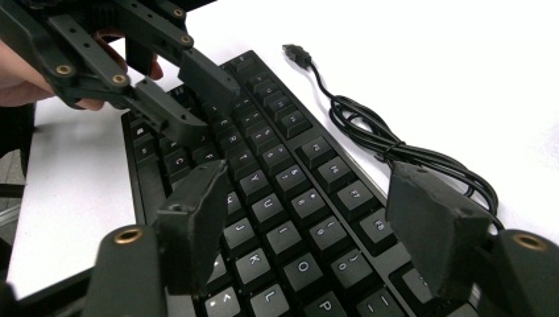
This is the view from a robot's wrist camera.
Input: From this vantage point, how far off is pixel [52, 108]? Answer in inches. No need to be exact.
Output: Maybe 12 inches.
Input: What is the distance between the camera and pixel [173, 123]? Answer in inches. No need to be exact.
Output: Roughly 6 inches from the viewpoint.
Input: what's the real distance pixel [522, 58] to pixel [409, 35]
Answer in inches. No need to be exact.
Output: Straight line: 3 inches.
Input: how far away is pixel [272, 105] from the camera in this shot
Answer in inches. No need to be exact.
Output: Maybe 8 inches.
